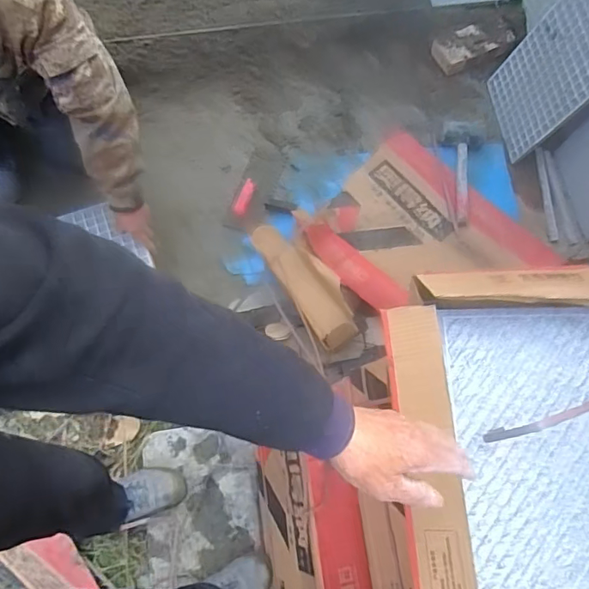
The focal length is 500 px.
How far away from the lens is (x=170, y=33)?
5.197ft

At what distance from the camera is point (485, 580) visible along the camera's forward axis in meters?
0.597

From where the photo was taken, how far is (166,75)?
1.598m

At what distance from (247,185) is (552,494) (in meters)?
1.117

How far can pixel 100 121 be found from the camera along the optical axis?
1.027 meters

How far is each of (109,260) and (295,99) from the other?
1426 millimetres

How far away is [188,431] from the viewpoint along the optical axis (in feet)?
4.136

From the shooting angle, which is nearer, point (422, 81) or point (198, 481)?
point (198, 481)

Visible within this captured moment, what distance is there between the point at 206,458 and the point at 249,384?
94.3 cm

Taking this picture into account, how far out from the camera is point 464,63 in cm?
157.0

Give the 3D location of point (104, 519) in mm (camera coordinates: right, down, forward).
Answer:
(-426, 505, 1122)

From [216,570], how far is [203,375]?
1000 mm

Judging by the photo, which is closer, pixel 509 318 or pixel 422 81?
pixel 509 318

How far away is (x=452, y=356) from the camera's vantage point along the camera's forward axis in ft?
2.202

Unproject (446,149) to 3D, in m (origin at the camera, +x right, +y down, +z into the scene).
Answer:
(0.450, -0.430, 1.488)

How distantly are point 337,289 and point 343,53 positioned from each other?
81.1 cm

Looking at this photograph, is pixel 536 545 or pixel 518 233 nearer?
pixel 536 545

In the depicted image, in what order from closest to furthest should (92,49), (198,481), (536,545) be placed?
(536,545) < (92,49) < (198,481)

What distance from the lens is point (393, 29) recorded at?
1.608 metres

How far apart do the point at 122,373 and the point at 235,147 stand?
4.262 ft

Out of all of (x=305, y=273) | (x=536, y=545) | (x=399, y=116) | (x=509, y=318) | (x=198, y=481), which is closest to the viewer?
(x=536, y=545)

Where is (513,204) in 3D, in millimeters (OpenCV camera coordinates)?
(631, -259, 1446)

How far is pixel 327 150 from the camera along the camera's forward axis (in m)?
1.568
